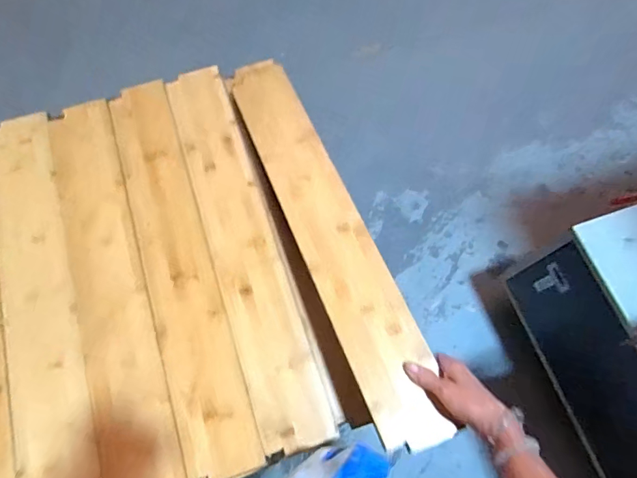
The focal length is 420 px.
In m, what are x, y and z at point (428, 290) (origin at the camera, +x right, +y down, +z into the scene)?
(0.380, 0.176, 1.443)

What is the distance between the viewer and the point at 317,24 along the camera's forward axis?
1879 mm

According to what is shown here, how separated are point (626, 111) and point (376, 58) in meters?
1.07

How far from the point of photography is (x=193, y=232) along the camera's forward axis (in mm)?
747

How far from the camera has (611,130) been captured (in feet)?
5.77

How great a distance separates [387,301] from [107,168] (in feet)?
1.87

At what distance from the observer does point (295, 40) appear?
193.2 centimetres

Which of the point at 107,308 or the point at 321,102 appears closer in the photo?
the point at 107,308

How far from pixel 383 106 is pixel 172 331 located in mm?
1398

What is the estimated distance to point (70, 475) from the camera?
62.5cm

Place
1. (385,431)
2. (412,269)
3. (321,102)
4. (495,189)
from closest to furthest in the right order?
(385,431), (412,269), (495,189), (321,102)

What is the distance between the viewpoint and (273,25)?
1.97 meters

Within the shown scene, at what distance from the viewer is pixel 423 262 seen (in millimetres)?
1477

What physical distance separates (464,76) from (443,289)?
0.95 meters

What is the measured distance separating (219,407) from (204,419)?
2.7 centimetres

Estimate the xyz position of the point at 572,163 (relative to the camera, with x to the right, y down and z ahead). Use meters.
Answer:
(0.998, -0.296, 1.651)

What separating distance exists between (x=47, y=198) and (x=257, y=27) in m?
1.55

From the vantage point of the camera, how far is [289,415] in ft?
2.13

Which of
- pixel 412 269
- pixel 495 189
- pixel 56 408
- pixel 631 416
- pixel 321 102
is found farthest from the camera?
pixel 321 102

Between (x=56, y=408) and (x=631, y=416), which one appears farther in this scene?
(x=631, y=416)

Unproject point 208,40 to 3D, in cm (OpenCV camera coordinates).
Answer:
(-54.2, -97.9, 207.2)

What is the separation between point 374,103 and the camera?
5.878 ft
